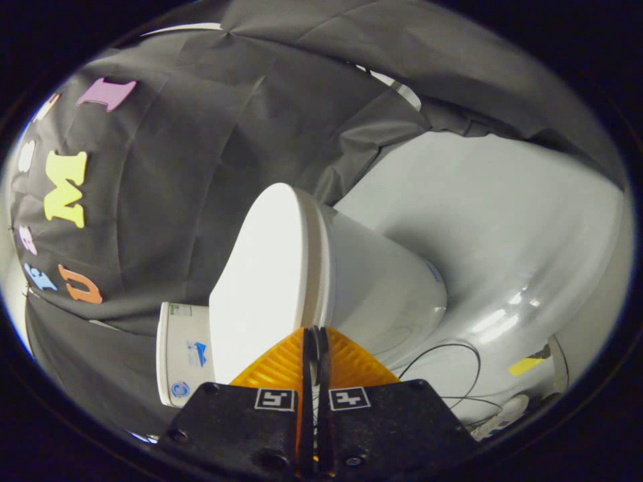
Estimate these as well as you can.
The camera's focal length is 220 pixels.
point column 180, row 119 behind the tank seen at column 183, row 354 (depth) ... 7.1 inches
